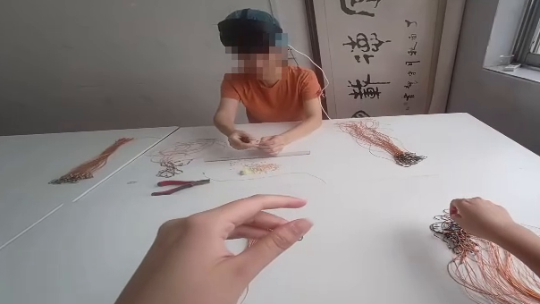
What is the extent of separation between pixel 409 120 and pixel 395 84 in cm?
94.9

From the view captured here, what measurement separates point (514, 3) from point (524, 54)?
293 millimetres

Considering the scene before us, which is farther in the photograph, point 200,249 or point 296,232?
point 296,232

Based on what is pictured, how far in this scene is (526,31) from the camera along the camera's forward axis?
3.636ft

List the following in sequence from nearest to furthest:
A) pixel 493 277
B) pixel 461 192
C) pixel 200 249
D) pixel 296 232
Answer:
pixel 200 249
pixel 296 232
pixel 493 277
pixel 461 192

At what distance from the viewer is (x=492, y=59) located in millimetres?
1220

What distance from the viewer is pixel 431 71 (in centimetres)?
171.2

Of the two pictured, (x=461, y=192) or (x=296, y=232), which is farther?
(x=461, y=192)

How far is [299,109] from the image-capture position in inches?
45.32

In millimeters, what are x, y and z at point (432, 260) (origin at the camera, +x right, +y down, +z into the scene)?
(256, 236, 390)

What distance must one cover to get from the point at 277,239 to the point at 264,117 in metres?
1.072

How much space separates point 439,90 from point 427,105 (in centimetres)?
16.2

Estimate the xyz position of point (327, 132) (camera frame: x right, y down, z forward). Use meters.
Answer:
(0.203, -0.097, 1.029)

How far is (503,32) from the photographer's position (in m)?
1.155

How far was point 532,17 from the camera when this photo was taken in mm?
1050

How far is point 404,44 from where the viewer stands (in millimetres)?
1662

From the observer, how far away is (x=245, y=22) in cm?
96.7

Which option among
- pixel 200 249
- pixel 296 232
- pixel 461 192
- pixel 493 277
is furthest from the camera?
pixel 461 192

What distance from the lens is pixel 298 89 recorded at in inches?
44.58

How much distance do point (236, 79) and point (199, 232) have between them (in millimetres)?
1103

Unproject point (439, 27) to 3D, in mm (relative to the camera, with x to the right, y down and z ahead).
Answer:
(969, -988, 1531)

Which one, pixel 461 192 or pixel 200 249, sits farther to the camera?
pixel 461 192

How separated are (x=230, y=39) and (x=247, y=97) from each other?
0.930 feet
